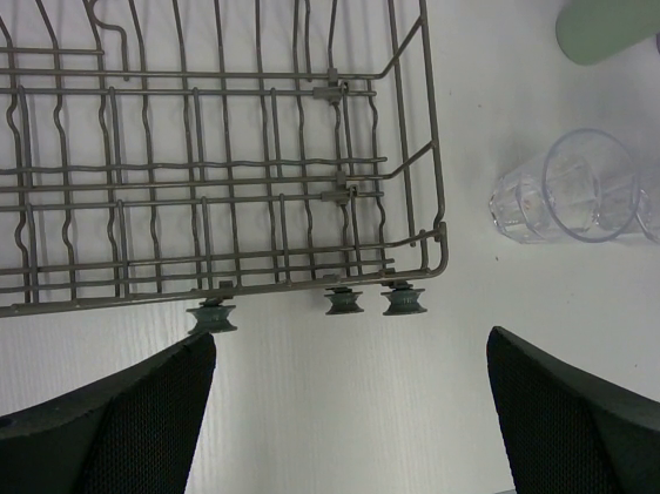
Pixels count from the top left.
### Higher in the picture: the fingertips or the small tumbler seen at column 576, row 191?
the small tumbler seen at column 576, row 191

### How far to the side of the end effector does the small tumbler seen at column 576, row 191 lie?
right by 21 centimetres

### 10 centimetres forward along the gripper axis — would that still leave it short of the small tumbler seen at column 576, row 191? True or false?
true

